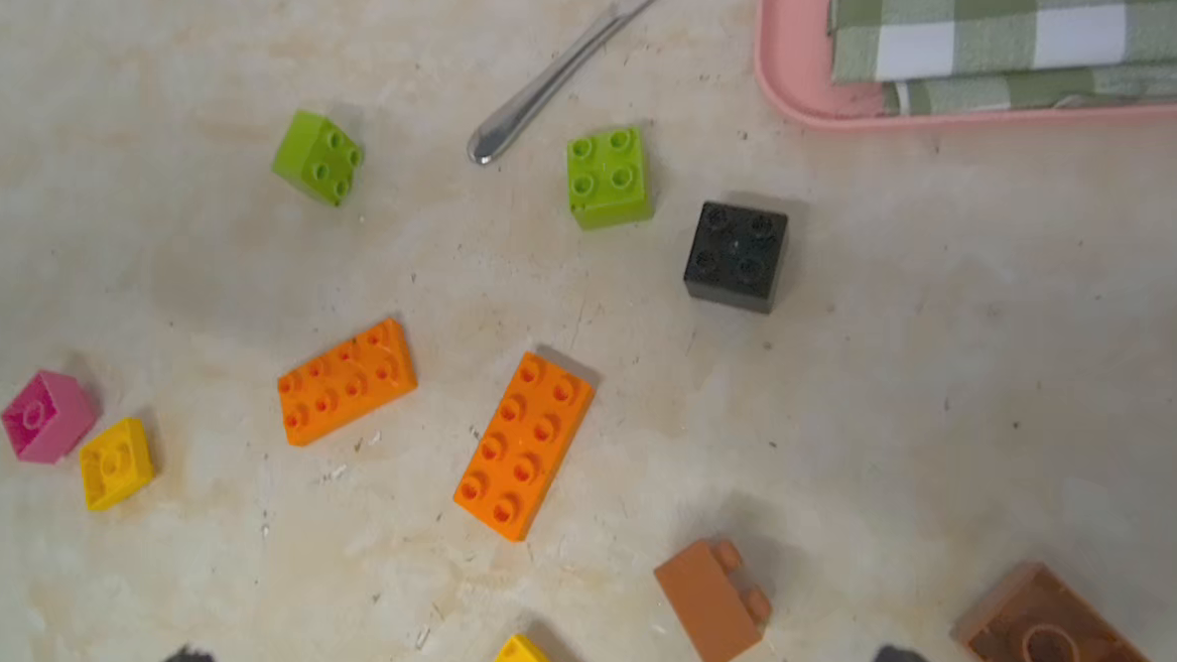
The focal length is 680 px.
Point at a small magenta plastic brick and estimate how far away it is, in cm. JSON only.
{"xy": [47, 418], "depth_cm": 34.4}
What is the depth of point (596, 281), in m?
0.284
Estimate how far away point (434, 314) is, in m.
0.306
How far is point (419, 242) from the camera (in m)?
0.320
